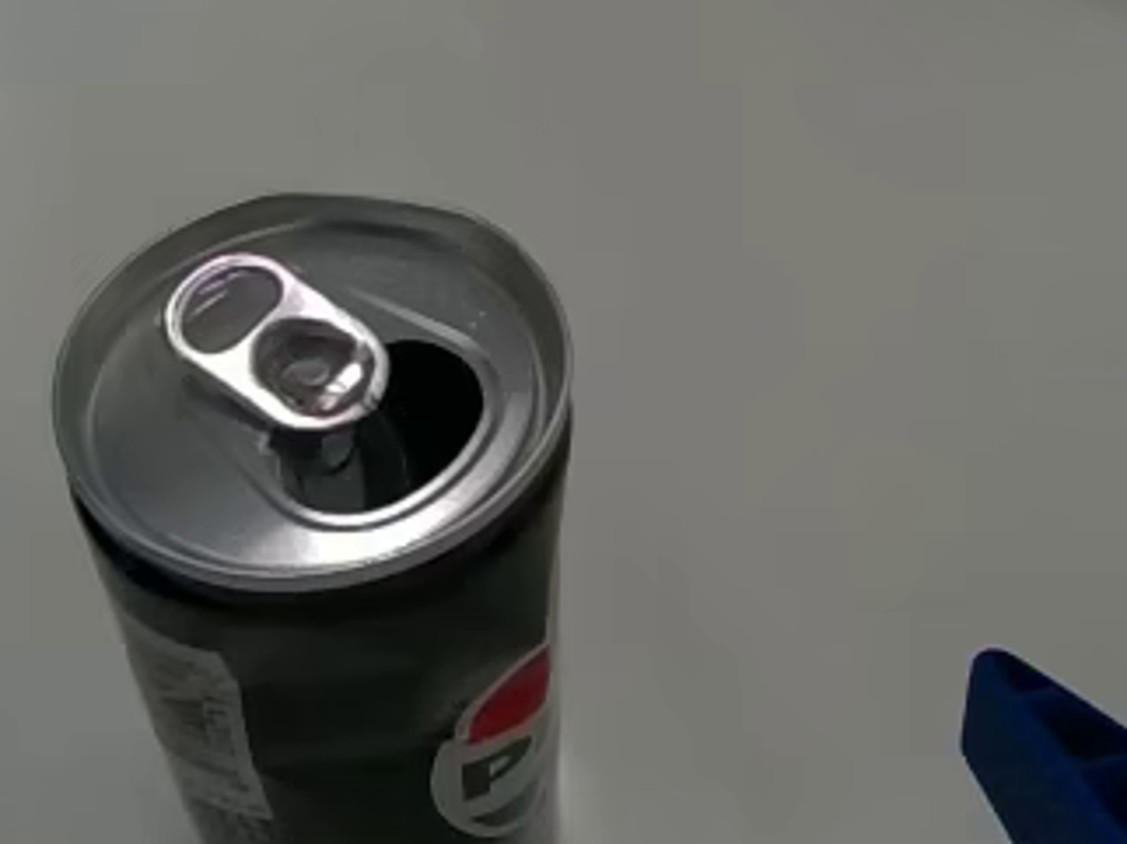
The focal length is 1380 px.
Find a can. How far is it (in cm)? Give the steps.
Location: (323, 513)
Endpoints: (103, 583), (554, 583)
Span in the image = 554 − 103 = 451 px
True span ≈ 4.5 cm
Depth = focal length × true span / span in the image = 1380 × 4.5 / 451 = 13.8 cm
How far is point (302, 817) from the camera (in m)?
0.15
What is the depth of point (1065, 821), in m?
0.12
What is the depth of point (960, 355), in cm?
27.2
